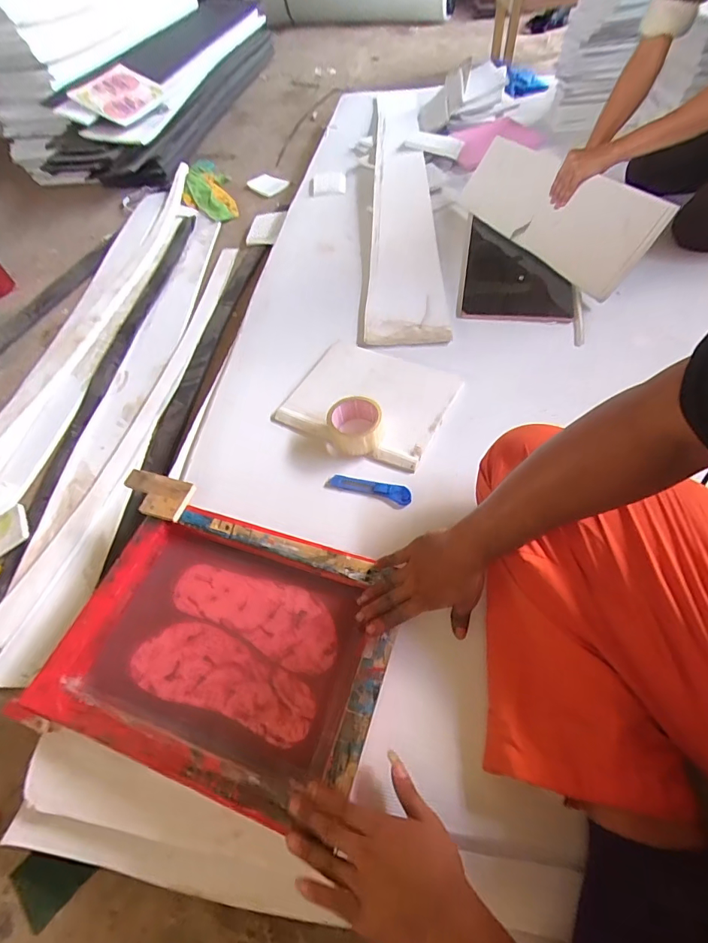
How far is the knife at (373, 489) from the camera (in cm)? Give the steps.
Edge pixels: (330, 477), (411, 499)
Physical span parallel to the image plane ≈ 13.8 cm
Span in pixels = √((411 − 330)² + (499 − 477)²) = 84 px
Focal length ≈ 440 px
Distance = focal length × physical span ÷ span in pixels = 440 × 13.8 ÷ 84 = 72.3 cm
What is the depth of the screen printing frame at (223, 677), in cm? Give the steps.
Edge pixels: (64, 634), (360, 759)
Physical span parallel to the image plane ≈ 42.1 cm
Span in pixels = √((360 − 64)² + (759 − 634)²) = 321 px
Distance = focal length × physical span ÷ span in pixels = 440 × 42.1 ÷ 321 = 57.7 cm
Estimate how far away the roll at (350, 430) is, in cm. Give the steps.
Edge pixels: (355, 396), (355, 457)
Physical span parallel to the image plane ≈ 10.6 cm
Span in pixels = 457 − 396 = 61 px
Distance = focal length × physical span ÷ span in pixels = 440 × 10.6 ÷ 61 = 76.5 cm
